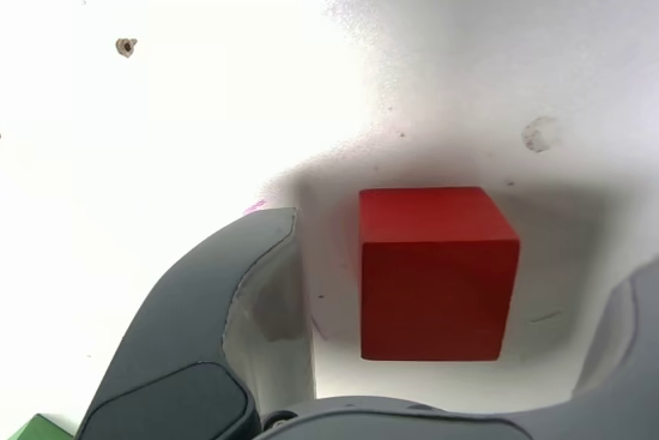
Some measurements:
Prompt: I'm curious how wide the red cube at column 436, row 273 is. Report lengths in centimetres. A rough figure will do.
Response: 4 cm

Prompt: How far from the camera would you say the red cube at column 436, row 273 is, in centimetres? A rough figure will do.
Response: 12 cm

